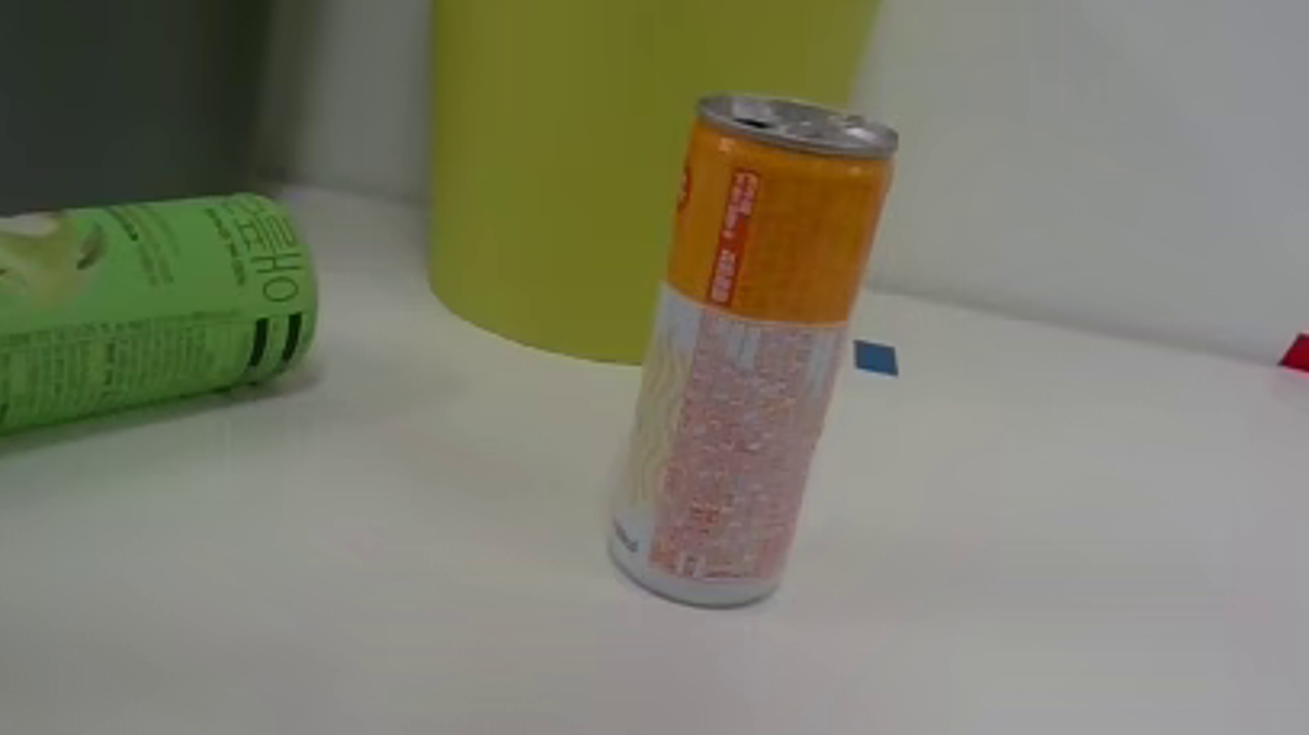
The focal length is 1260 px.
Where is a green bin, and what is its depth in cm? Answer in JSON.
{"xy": [688, 11], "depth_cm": 43.6}
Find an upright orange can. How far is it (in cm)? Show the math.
Position in the image: (749, 351)
Endpoints: (691, 605), (802, 103)
Size in pixels = √((802 - 691)² + (605 - 103)²) = 514 px
True size ≈ 13.9 cm
Distance = focal length · true size / size in pixels = 1260 · 13.9 / 514 = 34.1 cm
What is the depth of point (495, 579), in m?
0.361
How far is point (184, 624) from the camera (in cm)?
32.1
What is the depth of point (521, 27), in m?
0.455
